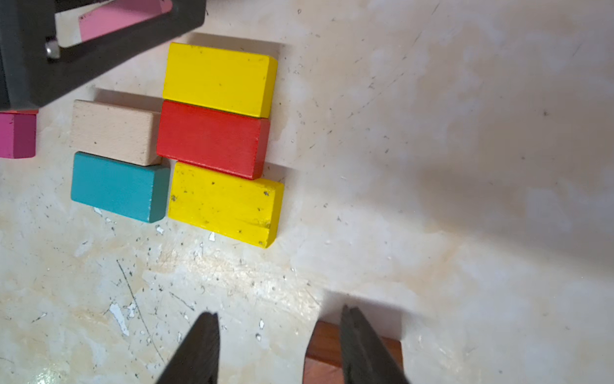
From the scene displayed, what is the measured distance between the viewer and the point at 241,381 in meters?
0.206

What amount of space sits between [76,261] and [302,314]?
159 millimetres

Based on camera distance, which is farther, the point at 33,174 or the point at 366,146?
the point at 33,174

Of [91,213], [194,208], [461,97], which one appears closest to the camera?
[461,97]

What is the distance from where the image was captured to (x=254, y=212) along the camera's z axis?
17.4 centimetres

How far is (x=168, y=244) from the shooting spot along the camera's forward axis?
8.09 inches

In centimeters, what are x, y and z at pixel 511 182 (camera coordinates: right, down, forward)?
(9.3, -0.6, 16.3)

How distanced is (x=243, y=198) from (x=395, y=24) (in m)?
0.113

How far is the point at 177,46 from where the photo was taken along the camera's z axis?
0.562 ft

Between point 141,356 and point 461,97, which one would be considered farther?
point 141,356

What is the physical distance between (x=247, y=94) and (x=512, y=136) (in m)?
0.127

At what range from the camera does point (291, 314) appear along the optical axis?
0.637 ft

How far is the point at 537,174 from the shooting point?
0.160m

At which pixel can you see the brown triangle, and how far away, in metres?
[320, 381], 0.163 metres

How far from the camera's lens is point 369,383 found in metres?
0.078

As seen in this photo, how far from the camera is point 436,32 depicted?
0.158m

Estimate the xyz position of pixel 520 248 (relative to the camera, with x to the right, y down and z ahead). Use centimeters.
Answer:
(9.6, 2.2, 16.6)

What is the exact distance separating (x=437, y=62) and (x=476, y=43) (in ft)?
0.060
